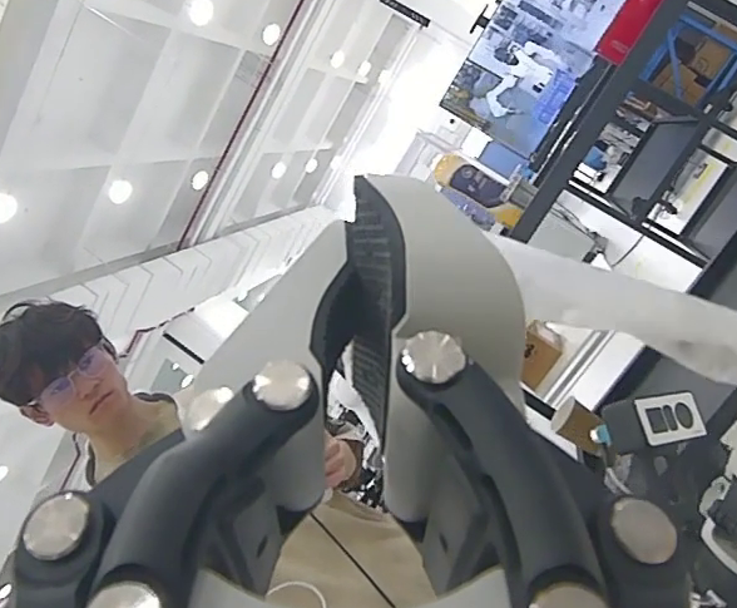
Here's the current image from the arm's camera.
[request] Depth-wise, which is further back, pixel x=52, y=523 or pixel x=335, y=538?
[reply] pixel x=335, y=538
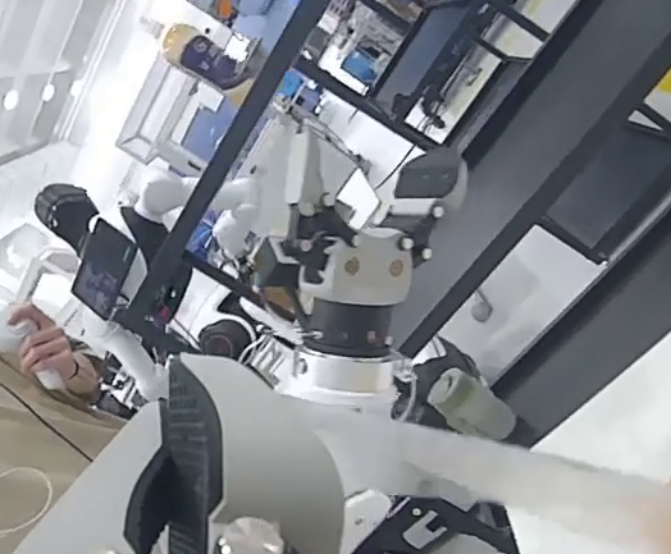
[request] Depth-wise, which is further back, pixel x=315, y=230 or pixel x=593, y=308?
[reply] pixel x=593, y=308
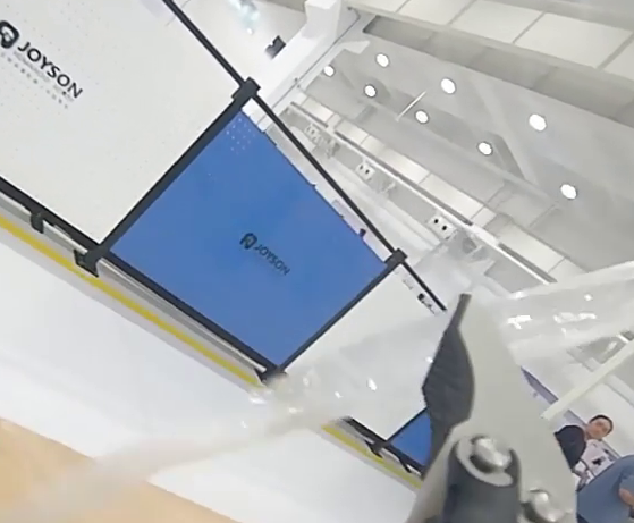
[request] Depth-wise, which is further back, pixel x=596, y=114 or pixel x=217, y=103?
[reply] pixel x=596, y=114
